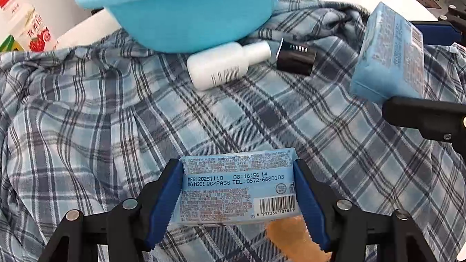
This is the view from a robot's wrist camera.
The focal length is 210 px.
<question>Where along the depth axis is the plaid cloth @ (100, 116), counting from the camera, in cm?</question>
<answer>It's roughly 21.6 cm from the lens.</answer>
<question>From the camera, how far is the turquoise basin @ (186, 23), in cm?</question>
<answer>About 18.5 cm from the camera.</answer>
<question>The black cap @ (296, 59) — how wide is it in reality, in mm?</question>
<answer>Around 41 mm, I'd say.</answer>
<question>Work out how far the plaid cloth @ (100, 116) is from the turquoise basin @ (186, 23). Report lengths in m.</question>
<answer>approx 0.150 m</answer>
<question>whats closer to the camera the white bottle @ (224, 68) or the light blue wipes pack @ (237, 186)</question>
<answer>The nearer one is the light blue wipes pack.</answer>
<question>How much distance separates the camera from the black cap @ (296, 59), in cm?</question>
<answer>21.3 cm.</answer>
